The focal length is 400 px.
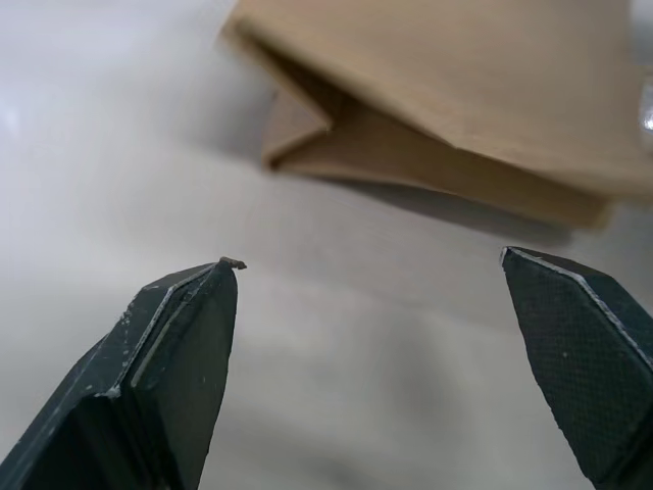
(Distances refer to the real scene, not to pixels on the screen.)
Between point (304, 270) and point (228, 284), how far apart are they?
53 mm

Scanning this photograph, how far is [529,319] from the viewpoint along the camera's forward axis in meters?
0.088

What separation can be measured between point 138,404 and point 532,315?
0.077 meters

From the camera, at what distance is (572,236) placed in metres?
0.148

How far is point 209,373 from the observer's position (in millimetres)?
75

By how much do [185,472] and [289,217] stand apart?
4.06 inches

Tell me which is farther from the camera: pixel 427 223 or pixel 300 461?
pixel 427 223

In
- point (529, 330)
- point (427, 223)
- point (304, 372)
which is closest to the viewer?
point (529, 330)

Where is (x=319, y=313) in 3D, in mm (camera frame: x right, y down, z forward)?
(-2, 22, 131)

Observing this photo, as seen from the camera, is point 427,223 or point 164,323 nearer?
point 164,323

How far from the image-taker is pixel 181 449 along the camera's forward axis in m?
0.063

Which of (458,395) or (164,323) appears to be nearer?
(164,323)

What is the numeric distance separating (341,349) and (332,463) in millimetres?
32

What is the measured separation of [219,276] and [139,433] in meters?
0.035

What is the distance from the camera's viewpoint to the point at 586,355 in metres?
0.067

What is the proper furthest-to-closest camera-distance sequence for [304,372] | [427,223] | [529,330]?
[427,223] → [304,372] → [529,330]

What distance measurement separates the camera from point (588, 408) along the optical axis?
6.7 cm

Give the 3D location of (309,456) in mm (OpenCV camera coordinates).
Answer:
(-4, 53, 100)

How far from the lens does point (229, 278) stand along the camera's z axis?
9.1 centimetres

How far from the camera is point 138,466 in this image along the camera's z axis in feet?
0.191

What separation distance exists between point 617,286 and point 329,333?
7.8 centimetres

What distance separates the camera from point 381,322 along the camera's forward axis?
5.10 inches

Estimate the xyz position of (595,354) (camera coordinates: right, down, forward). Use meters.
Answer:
(0.044, 0.018, 0.065)
